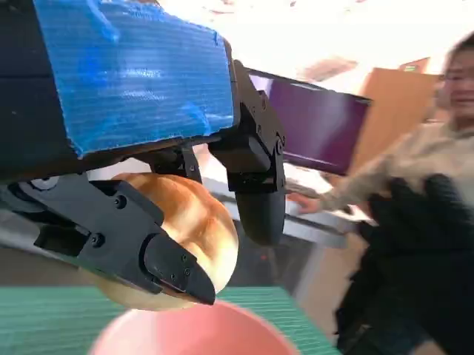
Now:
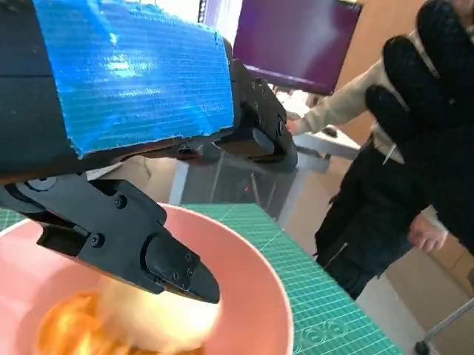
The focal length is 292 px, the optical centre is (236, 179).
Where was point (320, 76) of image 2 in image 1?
[333, 157]
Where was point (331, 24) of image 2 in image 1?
[341, 113]
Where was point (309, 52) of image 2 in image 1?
[322, 137]
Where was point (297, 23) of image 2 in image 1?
[310, 112]
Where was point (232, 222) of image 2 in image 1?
[257, 309]
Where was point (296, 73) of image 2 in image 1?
[310, 154]
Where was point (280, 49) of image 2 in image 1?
[295, 133]
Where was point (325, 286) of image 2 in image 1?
out of view
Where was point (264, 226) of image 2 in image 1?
[286, 314]
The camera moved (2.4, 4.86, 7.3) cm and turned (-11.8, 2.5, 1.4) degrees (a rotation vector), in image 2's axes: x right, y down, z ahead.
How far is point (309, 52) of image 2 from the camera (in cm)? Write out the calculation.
Match in image 1: (322, 137)
Lens distortion: small
Without the rotation = (322, 137) rotated by (11.8, -2.5, -1.4) degrees = (311, 72)
Parallax in y = 72 - 52 = 20 px
Pixels from centre = 72 - 179 = -107 px
Depth = (focal length · move down - pixels from centre · move ahead) / parallax = (292 · 4.86 - (-107) · 7.3) / 20 = (1419.12 - (-781.1)) / 20 = 2200.22 / 20 = 110.0 cm
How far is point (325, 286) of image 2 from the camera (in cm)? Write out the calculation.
Match in image 1: out of view, so can't triangulate
Depth ≈ 37.3 cm
